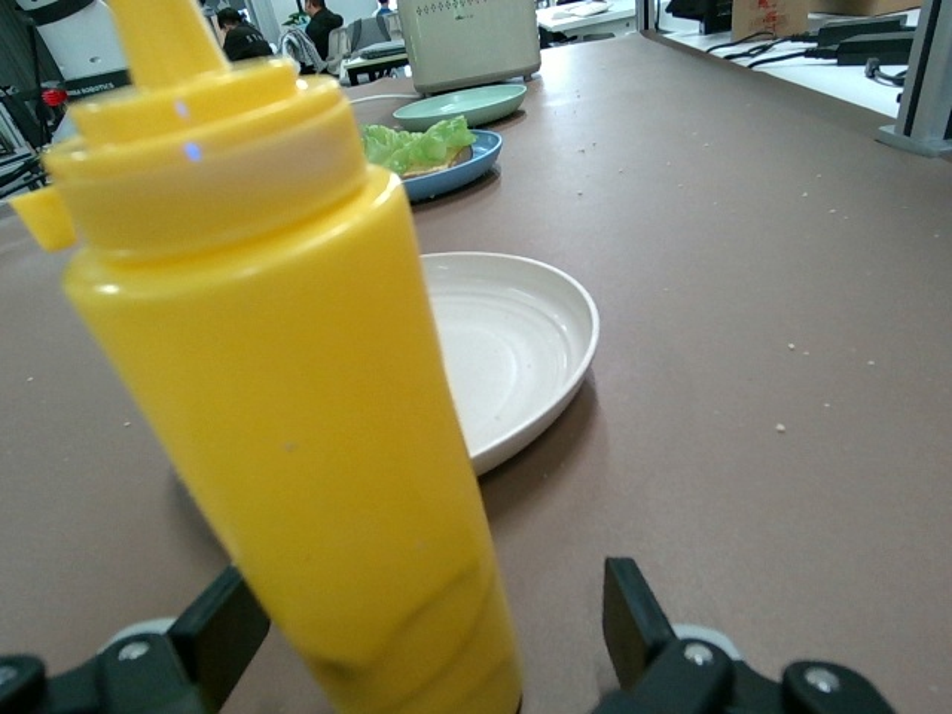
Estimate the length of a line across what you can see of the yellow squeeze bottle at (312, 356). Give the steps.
Actual span ≈ 4.2 cm
Edge pixels: (166, 447), (425, 286)
Span in pixels = √((425 - 166)² + (447 - 286)²) = 305 px
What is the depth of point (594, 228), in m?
0.414
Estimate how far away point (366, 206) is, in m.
0.070
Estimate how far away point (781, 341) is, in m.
0.262
